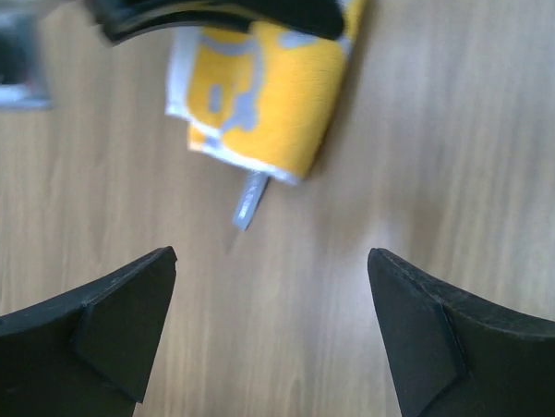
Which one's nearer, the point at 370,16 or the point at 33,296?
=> The point at 370,16, it seems.
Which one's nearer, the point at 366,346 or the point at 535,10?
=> The point at 535,10, it seems.
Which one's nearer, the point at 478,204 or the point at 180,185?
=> The point at 478,204, it seems.
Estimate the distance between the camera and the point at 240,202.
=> Its depth is about 26.8 centimetres.
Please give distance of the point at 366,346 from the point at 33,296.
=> ~36.2 centimetres
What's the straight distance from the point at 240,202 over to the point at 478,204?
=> approx 15.6 centimetres
